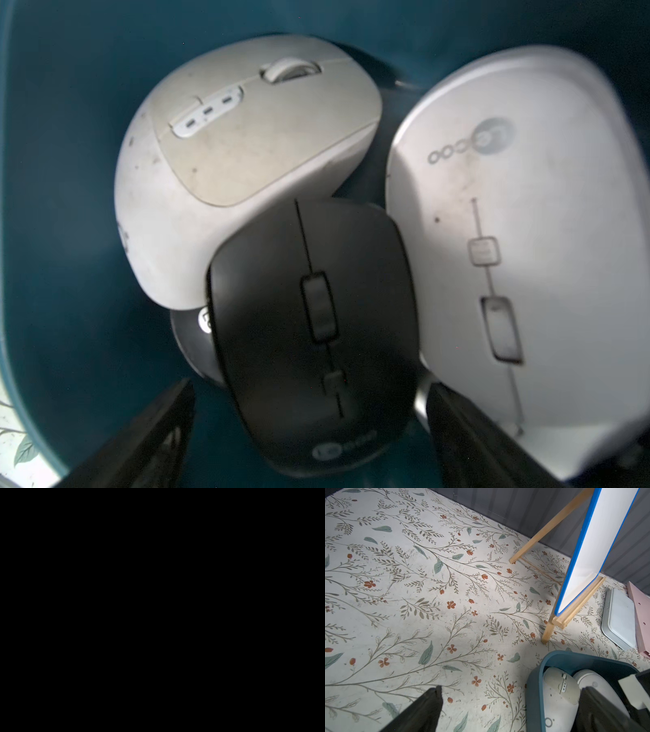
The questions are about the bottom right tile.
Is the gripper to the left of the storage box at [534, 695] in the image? yep
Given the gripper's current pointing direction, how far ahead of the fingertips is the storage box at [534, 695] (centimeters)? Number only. 7.1
